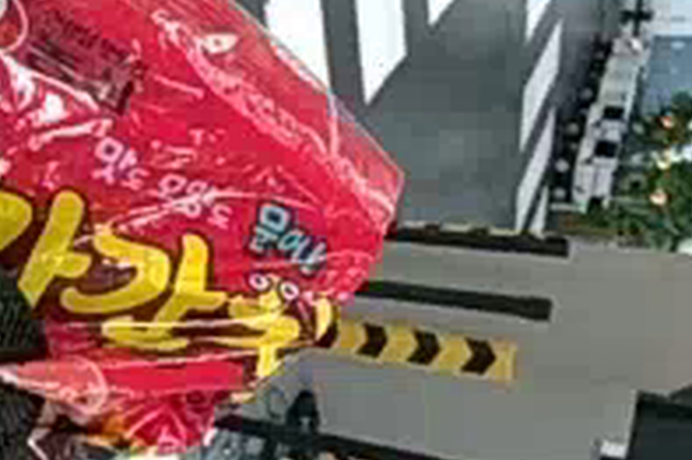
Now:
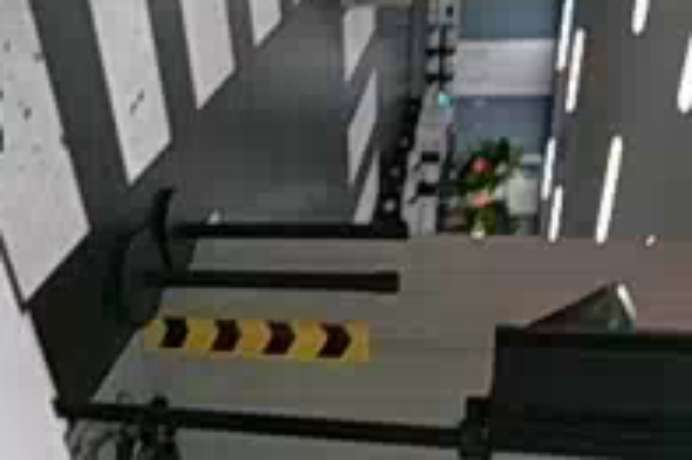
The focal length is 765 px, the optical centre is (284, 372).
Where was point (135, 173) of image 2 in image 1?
hidden
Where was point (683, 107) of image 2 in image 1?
out of view
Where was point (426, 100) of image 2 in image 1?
[617, 45]
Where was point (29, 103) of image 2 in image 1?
hidden
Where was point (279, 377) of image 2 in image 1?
[421, 386]
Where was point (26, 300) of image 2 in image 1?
hidden
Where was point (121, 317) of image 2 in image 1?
hidden
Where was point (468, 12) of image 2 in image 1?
out of view
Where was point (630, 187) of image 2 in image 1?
out of view
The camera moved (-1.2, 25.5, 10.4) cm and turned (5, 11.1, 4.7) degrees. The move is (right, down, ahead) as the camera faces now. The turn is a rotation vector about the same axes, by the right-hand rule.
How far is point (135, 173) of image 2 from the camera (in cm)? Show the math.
Same point in image 1: hidden, so can't triangulate
Depth ≈ 256.7 cm
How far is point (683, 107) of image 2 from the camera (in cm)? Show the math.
Same point in image 1: out of view, so can't triangulate
Depth ≈ 588.3 cm
